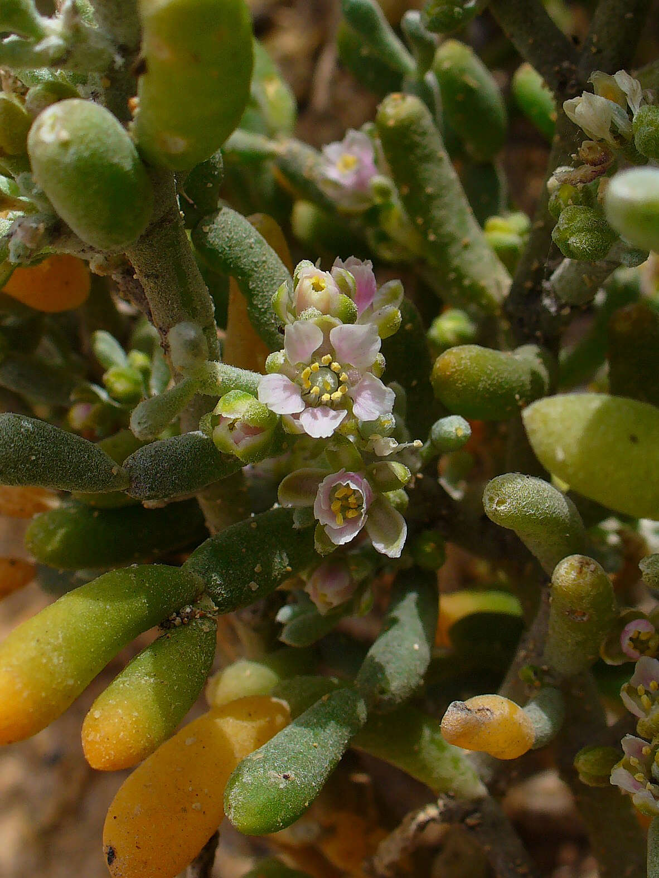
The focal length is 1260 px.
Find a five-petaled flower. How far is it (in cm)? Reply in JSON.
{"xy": [325, 379], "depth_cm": 7.9}
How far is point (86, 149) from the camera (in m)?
0.069
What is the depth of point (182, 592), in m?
0.079
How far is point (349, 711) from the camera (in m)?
0.085
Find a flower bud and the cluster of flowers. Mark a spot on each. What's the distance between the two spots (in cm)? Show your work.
Flower bud: at (242, 427), depth ≈ 7.8 cm
Cluster of flowers: at (329, 414), depth ≈ 7.8 cm
Difference across the image ≈ 0.5 cm
Depth difference = 7.8 - 7.8 = 0.0 cm
Total distance = sqrt(difference across the image^2 + depth difference^2) = sqrt(0.5^2 + 0.0^2) = 0.5 cm
